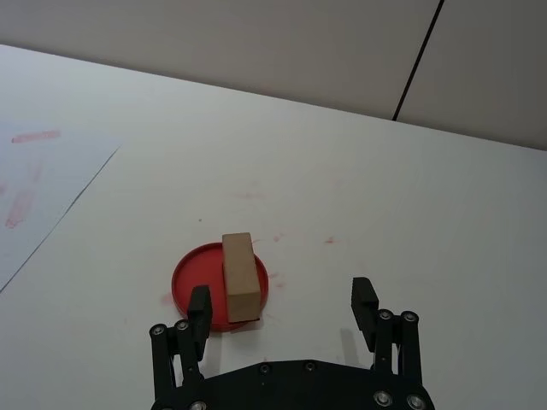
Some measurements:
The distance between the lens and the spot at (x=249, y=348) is 21.7 centimetres.
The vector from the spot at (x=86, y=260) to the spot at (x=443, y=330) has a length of 26.2 centimetres.
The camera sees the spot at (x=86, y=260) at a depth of 24.2 centimetres.
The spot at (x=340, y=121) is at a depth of 39.0 centimetres.
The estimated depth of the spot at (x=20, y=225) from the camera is 25.4 centimetres.
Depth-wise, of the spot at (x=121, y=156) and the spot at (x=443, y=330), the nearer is the spot at (x=443, y=330).
